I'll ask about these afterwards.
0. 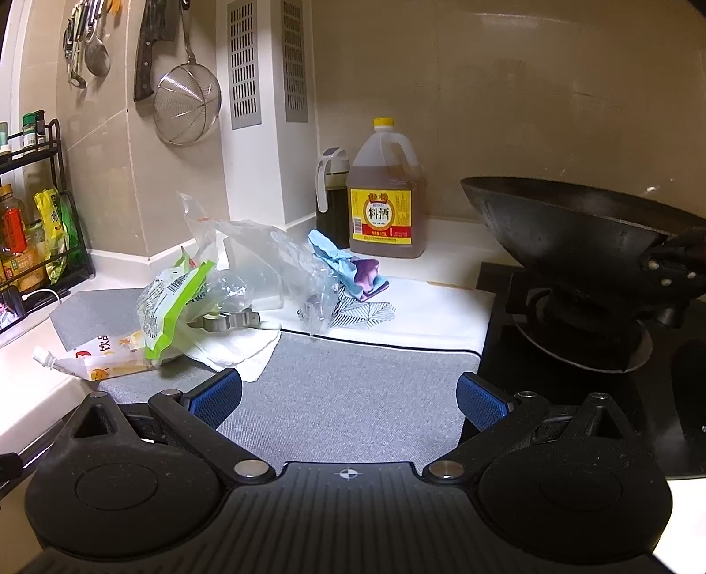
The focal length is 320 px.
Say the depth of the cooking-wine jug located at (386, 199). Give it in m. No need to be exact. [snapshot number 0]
0.54 meters
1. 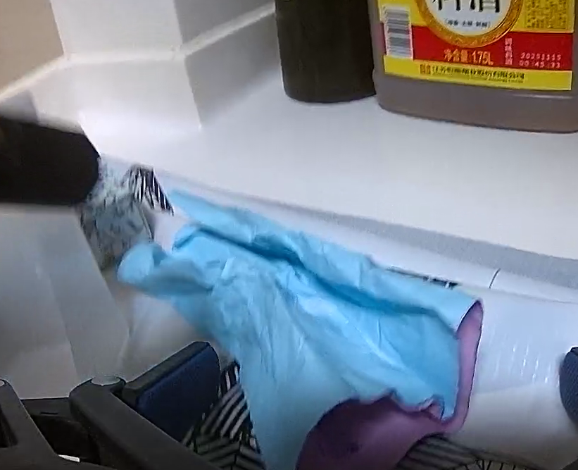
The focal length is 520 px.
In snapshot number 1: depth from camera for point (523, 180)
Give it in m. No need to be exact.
0.23 meters
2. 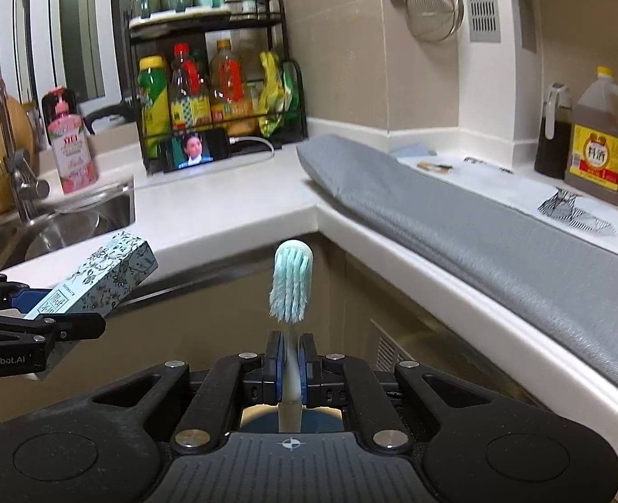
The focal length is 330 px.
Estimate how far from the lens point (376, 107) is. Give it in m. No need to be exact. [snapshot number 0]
0.60 meters
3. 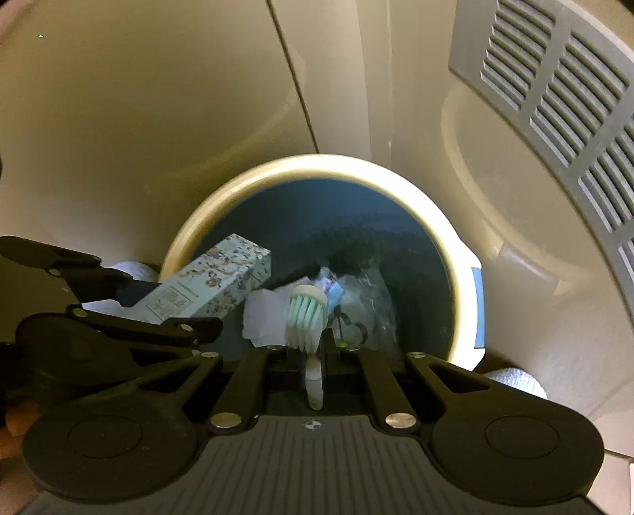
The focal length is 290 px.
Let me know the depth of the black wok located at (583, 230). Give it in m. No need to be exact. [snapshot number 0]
0.18 meters
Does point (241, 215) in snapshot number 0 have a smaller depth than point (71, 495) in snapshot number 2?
no
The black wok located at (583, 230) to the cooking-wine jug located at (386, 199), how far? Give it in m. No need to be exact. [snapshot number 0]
0.39 meters
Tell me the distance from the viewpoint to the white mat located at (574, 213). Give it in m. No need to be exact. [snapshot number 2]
0.35 meters
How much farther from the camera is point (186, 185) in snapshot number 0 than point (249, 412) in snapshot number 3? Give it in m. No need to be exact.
0.52 meters
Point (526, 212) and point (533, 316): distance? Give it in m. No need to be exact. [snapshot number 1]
0.08 meters
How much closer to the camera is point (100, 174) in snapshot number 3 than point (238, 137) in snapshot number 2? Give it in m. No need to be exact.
0.56 meters
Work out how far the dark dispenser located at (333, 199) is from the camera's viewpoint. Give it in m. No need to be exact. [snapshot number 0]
0.61 meters
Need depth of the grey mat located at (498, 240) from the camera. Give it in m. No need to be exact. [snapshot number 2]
0.29 meters
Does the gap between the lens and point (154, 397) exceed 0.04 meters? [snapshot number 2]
yes
